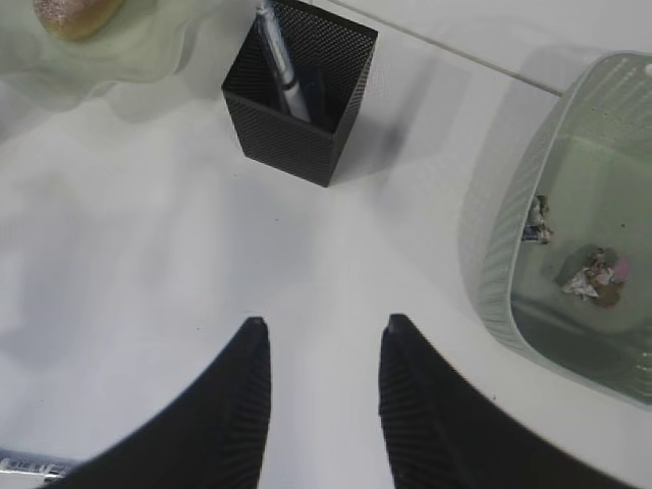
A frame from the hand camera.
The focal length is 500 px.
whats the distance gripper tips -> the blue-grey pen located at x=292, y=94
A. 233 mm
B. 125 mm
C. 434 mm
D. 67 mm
A. 233 mm
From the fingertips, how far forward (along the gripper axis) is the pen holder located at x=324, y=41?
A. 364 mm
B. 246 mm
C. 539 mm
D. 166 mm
B. 246 mm
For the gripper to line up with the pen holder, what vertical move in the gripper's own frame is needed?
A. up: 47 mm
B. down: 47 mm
A. up: 47 mm
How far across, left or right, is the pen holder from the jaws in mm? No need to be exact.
right: 5 mm
